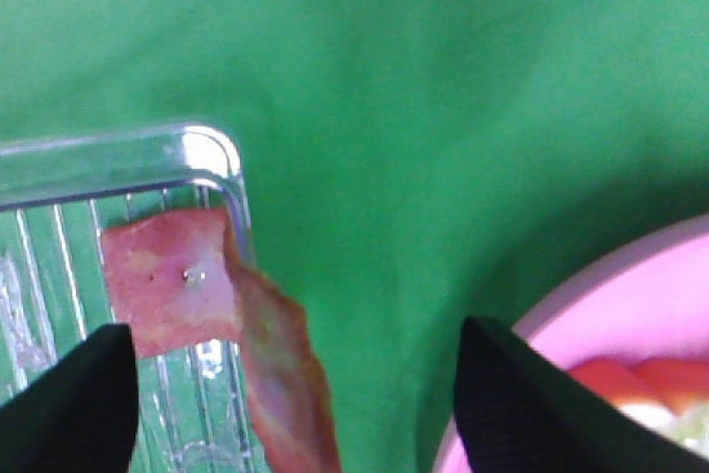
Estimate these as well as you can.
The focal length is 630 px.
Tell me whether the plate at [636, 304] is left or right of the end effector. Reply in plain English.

The plate at [636, 304] lies to the gripper's right.

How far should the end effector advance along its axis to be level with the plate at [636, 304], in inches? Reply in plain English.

In the gripper's forward direction, the gap from the tips to the plate at [636, 304] measures 2.3 inches.

